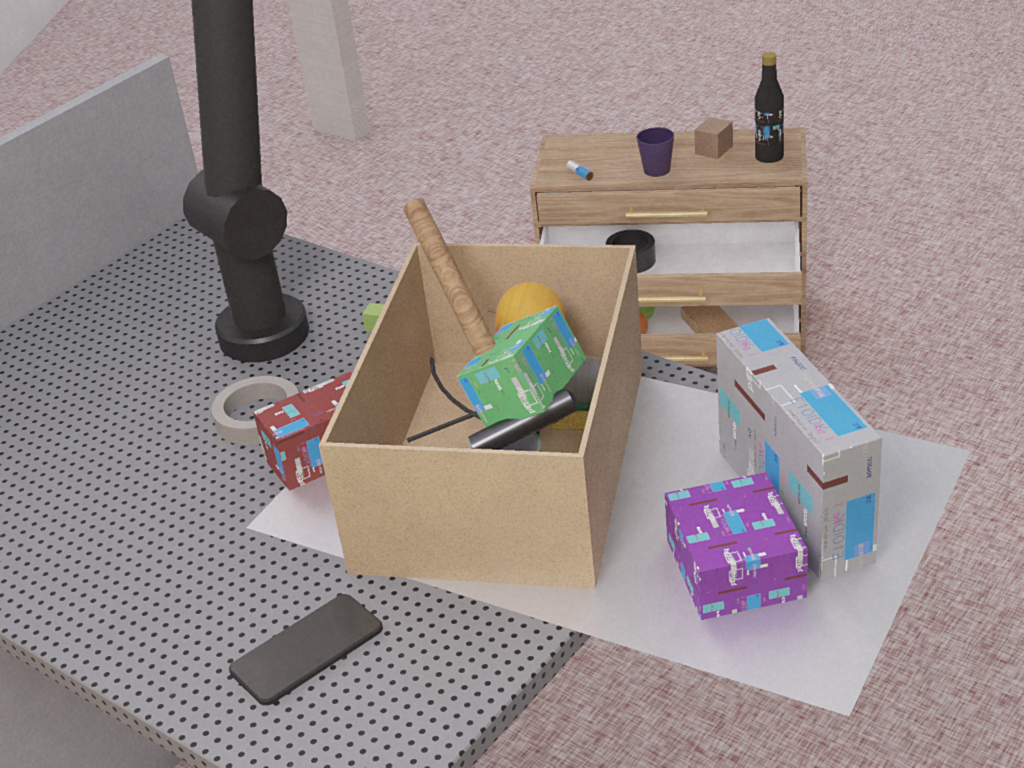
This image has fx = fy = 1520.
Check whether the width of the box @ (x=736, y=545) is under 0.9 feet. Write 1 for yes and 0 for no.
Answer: 1
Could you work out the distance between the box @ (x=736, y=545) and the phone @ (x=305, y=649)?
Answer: 1.4 feet
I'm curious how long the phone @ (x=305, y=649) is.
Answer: 0.5 feet
